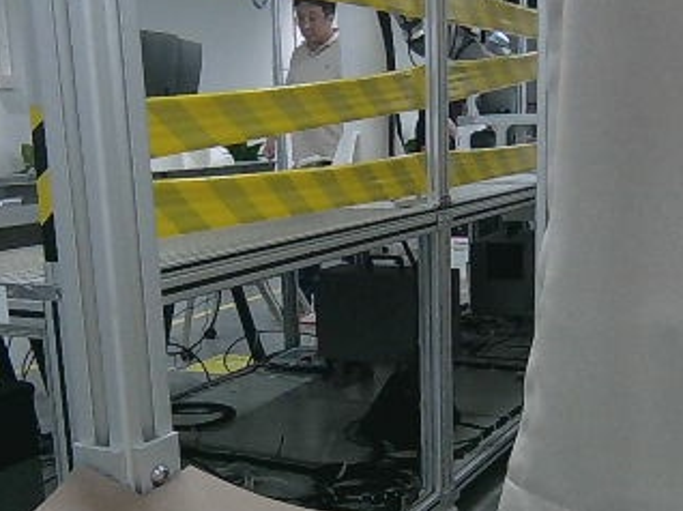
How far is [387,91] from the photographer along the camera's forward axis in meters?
2.15

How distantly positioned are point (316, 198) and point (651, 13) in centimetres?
105.6

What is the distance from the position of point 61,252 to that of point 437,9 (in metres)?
1.95

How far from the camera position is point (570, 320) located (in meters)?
0.93

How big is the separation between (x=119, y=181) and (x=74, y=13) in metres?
0.07

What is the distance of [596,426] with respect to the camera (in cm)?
93.7

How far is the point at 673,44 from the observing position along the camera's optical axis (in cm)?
90.0

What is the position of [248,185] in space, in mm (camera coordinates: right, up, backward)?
(-157, 116, -1702)

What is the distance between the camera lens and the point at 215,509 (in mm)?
420

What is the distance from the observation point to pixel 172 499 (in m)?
0.43

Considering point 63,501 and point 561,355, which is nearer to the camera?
point 63,501

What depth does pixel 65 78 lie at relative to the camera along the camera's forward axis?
16.04 inches

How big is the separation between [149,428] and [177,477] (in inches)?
1.12

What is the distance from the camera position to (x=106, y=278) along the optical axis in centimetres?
41.2

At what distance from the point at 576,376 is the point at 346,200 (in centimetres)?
111.2

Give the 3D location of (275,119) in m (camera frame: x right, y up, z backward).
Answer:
(-0.113, 0.235, -1.772)

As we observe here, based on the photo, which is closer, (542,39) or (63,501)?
(63,501)

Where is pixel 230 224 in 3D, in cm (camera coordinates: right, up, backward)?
(-18.0, 5.0, -164.8)

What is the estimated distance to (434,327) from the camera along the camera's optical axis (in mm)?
2379

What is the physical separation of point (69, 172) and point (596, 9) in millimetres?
617
